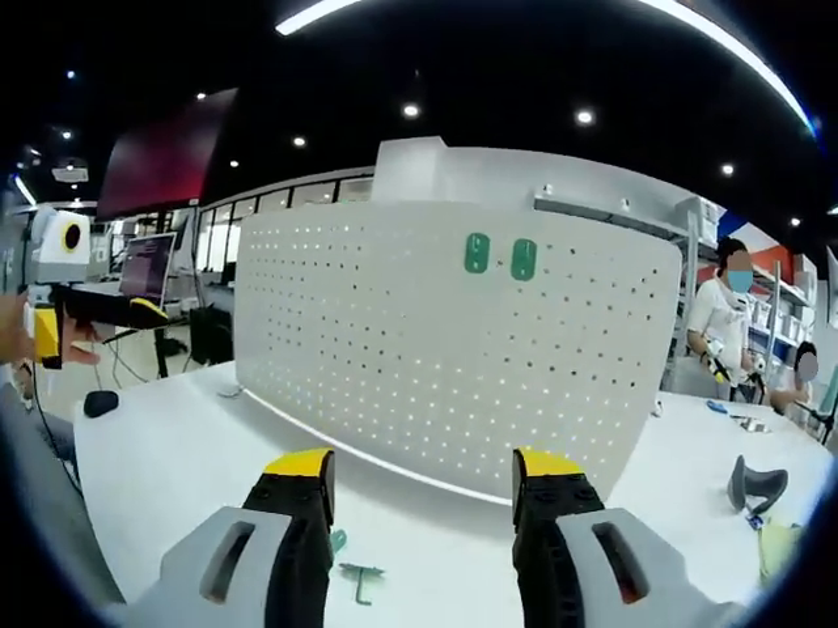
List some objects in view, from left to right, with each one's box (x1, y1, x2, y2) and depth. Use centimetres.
1. computer monitor: [221, 262, 237, 287], 237.9 cm
2. white pegboard: [234, 203, 681, 502], 32.5 cm
3. green plastic hook: [330, 530, 347, 555], 21.1 cm
4. green plastic hook: [465, 233, 490, 273], 29.1 cm
5. green plastic hook: [511, 238, 537, 281], 27.4 cm
6. metal shelf: [533, 194, 689, 243], 189.6 cm

